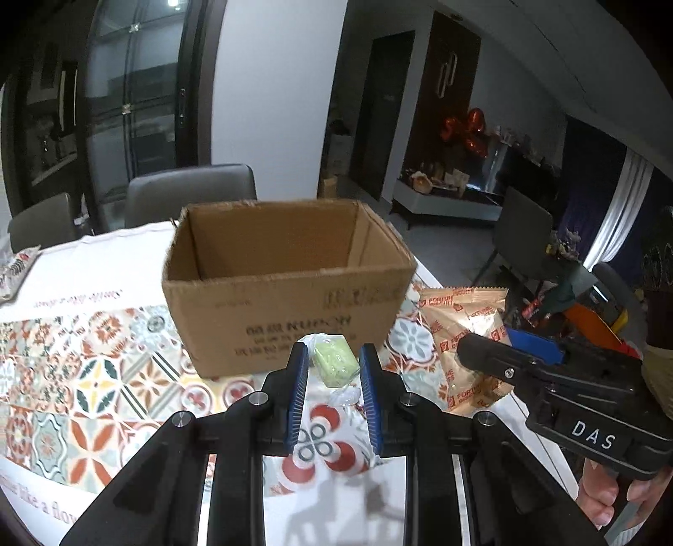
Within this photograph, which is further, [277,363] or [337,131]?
[337,131]

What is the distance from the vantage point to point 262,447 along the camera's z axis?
0.068m

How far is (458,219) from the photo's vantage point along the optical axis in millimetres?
2621

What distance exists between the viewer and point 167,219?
54.5 cm

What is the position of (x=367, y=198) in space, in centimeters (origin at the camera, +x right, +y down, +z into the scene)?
(39.1, -99.7, 283.2)

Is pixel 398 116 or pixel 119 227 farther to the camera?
pixel 398 116

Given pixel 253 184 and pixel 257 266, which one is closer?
pixel 257 266

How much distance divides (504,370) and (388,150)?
2.864 m

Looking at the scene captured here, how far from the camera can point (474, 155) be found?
7.102 ft

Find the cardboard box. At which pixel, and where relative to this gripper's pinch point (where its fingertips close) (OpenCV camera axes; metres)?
(286, 290), offset (-0.037, -0.031, 0.073)

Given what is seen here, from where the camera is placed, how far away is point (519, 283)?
5.355 feet

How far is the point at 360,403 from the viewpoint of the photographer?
0.270 m

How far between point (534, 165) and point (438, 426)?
400.7 centimetres

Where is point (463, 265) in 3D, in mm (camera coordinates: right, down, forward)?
(1101, -167, 1984)

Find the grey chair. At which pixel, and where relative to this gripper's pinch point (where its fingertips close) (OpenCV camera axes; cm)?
(189, 193), offset (-36.3, -26.8, 42.3)

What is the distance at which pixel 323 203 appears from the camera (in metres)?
0.318

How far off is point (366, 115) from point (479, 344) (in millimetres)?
3435

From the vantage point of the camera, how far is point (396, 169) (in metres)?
2.413

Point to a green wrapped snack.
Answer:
[337, 363]

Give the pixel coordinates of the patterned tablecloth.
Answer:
(97, 378)

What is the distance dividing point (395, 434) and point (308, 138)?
54.91 inches
